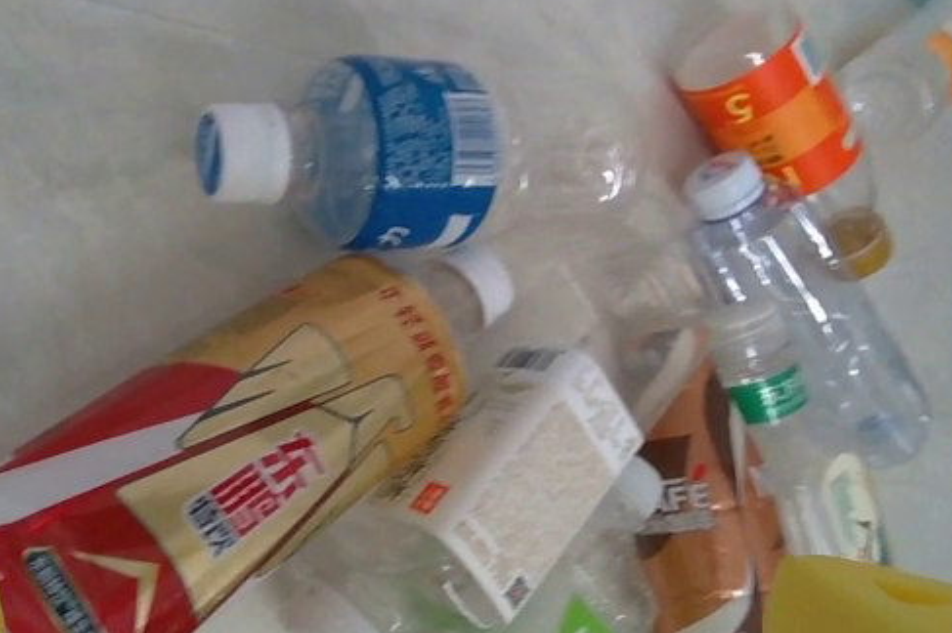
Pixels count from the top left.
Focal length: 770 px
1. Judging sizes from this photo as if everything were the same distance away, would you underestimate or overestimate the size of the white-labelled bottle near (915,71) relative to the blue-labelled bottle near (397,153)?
underestimate
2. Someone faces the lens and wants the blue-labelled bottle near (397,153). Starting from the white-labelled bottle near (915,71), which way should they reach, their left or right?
right
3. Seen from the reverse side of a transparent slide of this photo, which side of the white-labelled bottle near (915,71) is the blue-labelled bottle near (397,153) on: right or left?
right
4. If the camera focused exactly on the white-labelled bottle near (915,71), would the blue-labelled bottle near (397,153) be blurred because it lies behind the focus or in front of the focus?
in front of the focus
